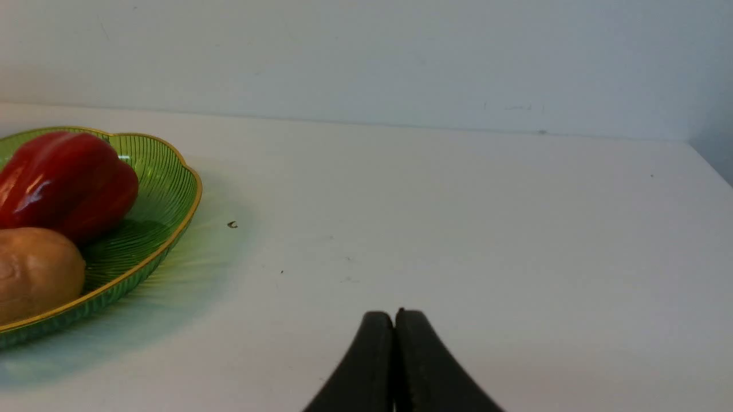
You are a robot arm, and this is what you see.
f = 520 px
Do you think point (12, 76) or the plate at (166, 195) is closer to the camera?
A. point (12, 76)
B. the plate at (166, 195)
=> B.
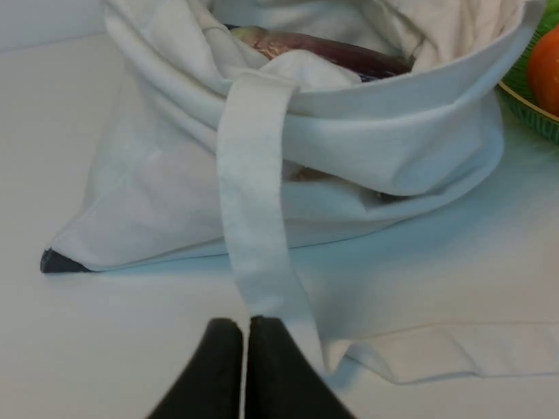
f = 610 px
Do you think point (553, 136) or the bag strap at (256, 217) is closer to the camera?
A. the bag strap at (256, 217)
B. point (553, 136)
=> A.
